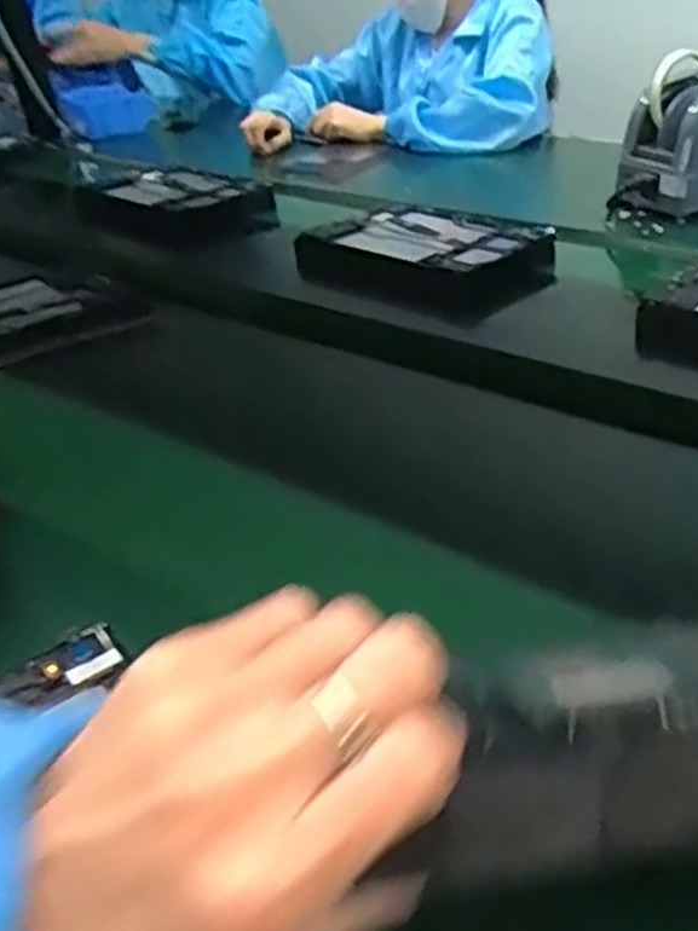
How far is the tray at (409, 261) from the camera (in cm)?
98.8
